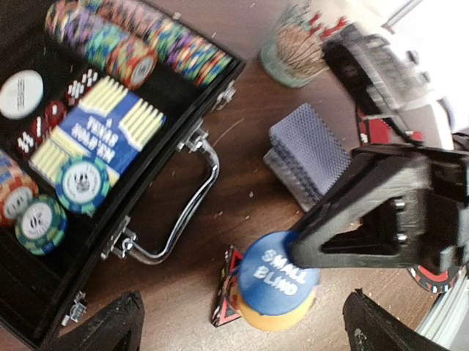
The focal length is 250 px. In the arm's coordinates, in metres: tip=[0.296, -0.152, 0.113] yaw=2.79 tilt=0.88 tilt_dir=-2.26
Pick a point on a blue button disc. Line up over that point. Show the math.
Blue button disc: pixel (274, 287)
Spot straight below the gripper: (198, 292)
Error right in the image ≈ 0.025 m
Error up in the image ≈ 0.007 m
Image right, in the arm's axes = (cos(yaw), sin(yaw)) = (cos(2.79), sin(2.79)) = (-0.939, 0.344)
Image up, in the arm's axes = (-sin(yaw), cos(yaw)) = (-0.344, -0.939)
Move = error right × image right + error up × image up = 0.025 × (-0.939, 0.344) + 0.007 × (-0.344, -0.939) = (-0.026, 0.002) m
New position = tip + move = (0.296, -0.152) + (-0.026, 0.002) = (0.270, -0.150) m
Length of the move = √((-0.026)² + 0.002²) = 0.026 m
Lined up before moving (within 0.02 m)? 0.026 ≥ 0.02, so no
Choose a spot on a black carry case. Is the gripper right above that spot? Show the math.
Black carry case: pixel (39, 288)
Spot straight below the gripper: (198, 292)
Error right in the image ≈ -0.121 m
Error up in the image ≈ -0.010 m
Image right, in the arm's axes = (cos(yaw), sin(yaw)) = (cos(2.79), sin(2.79)) = (-0.939, 0.344)
Image up, in the arm's axes = (-sin(yaw), cos(yaw)) = (-0.344, -0.939)
Move = error right × image right + error up × image up = -0.121 × (-0.939, 0.344) + (-0.010) × (-0.344, -0.939) = (0.117, -0.032) m
New position = tip + move = (0.296, -0.152) + (0.117, -0.032) = (0.413, -0.184) m
Length of the move = √(0.117² + (-0.032)²) = 0.121 m
Lined up (within 0.02 m)? 0.121 ≥ 0.02, so no
